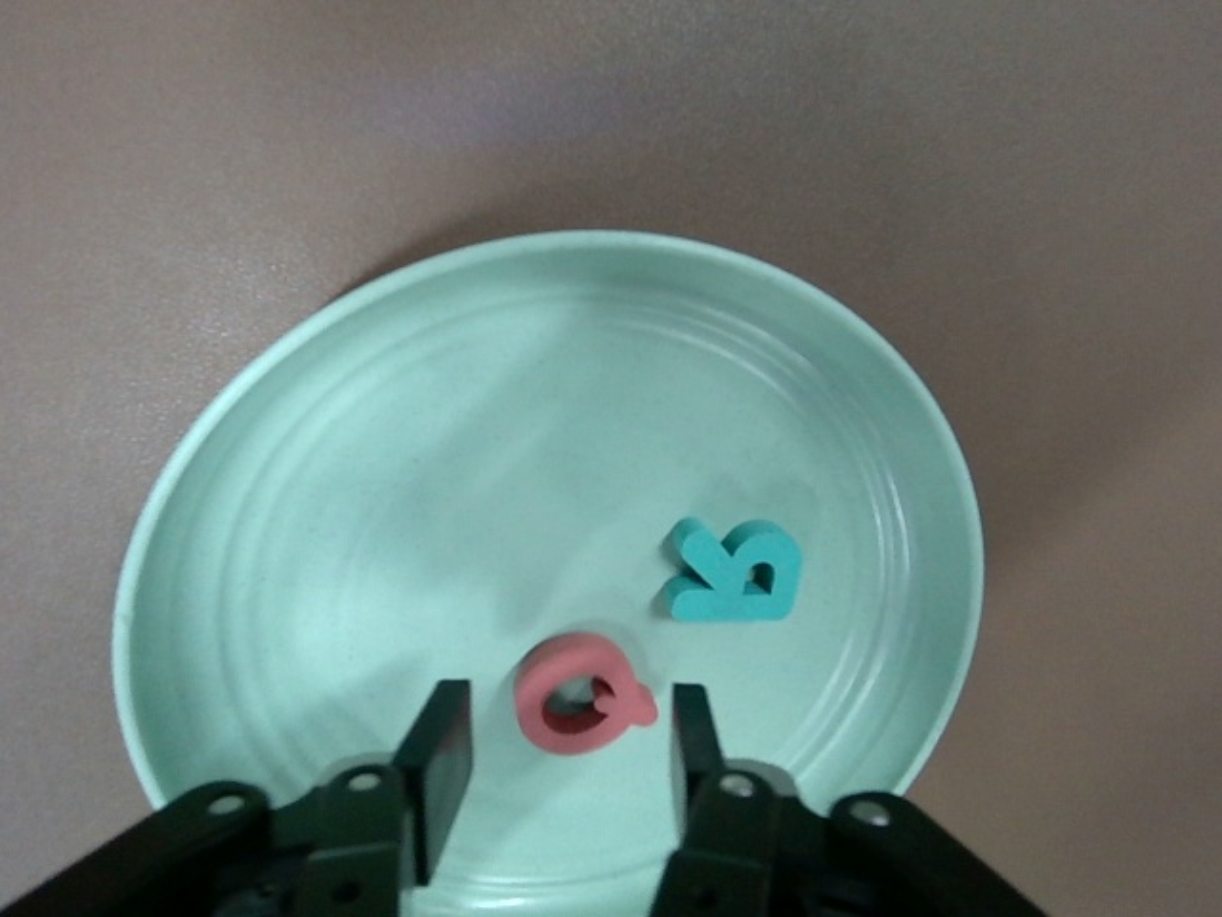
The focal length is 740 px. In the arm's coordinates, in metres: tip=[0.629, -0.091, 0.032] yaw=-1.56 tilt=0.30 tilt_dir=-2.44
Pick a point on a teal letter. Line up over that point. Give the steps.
Teal letter: at (728, 572)
Spot straight below the gripper: (555, 677)
Error right in the image: about 0.044 m
Error up in the image: about 0.026 m
Image right, in the arm's axes = (cos(yaw), sin(yaw)) = (cos(-1.56), sin(-1.56)) = (0.011, -1.000)
Image up, in the arm's axes = (-sin(yaw), cos(yaw)) = (1.000, 0.011)
Move = error right * image right + error up * image up = 0.044 * (0.011, -1.000) + 0.026 * (1.000, 0.011) = (0.026, -0.044) m
Target = tip + move = (0.629, -0.091) + (0.026, -0.044) = (0.655, -0.135) m
Distance to move = sqrt(0.026^2 + (-0.044)^2) = 0.051 m
Lined up before moving (within 0.02 m)? 0.051 >= 0.02, so no
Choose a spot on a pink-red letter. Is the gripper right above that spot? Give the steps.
Pink-red letter: at (583, 696)
Spot straight below the gripper: (555, 677)
Error right in the image: about 0.007 m
Error up in the image: about -0.010 m
Image right, in the arm's axes = (cos(yaw), sin(yaw)) = (cos(-1.56), sin(-1.56)) = (0.011, -1.000)
Image up, in the arm's axes = (-sin(yaw), cos(yaw)) = (1.000, 0.011)
Move = error right * image right + error up * image up = 0.007 * (0.011, -1.000) + (-0.010) * (1.000, 0.011) = (-0.010, -0.007) m
Target = tip + move = (0.629, -0.091) + (-0.010, -0.007) = (0.619, -0.098) m
Distance to move = sqrt((-0.010)^2 + (-0.007)^2) = 0.012 m
Lined up (within 0.02 m)? 0.012 < 0.02, so yes
